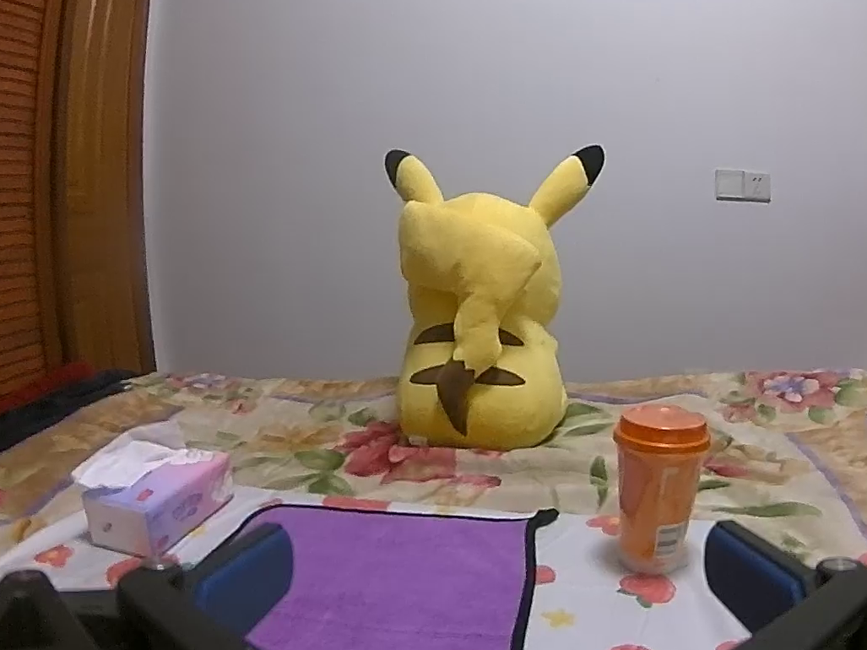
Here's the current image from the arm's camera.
> Panning a tight window horizontally from the yellow plush at (x=482, y=381) toward the orange cup at (x=660, y=441): is that a pan to the left or right?
Right.
> If this photo were converted to a disparity image with closer points shown lighter, which would be darker, the orange cup at (x=660, y=441) or the yellow plush at (x=482, y=381)?
The yellow plush.
> If the image is rotated 180 degrees, which side of the yellow plush at (x=482, y=381) does the orange cup at (x=660, y=441) end up on: left or right?
Left.
